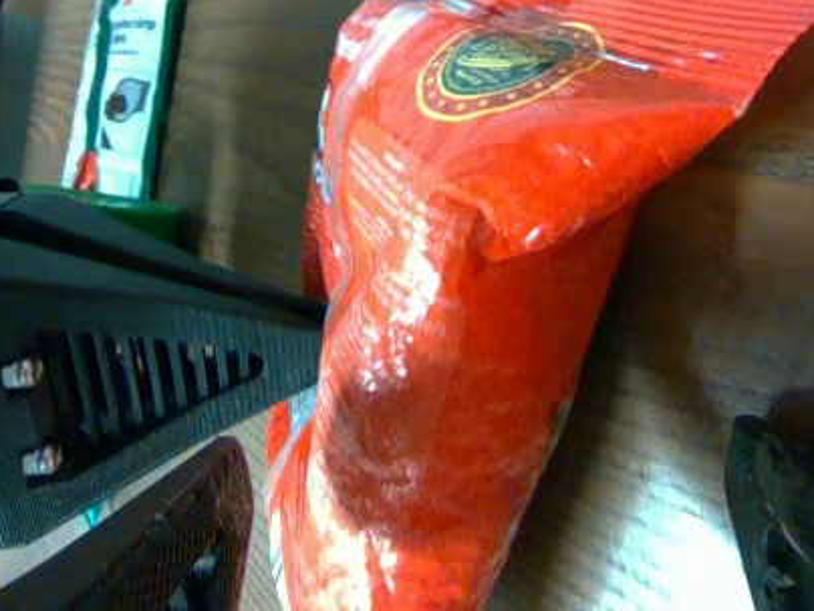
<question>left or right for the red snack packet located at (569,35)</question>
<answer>right</answer>
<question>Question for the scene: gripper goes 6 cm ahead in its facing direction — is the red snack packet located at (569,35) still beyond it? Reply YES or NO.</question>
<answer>NO</answer>
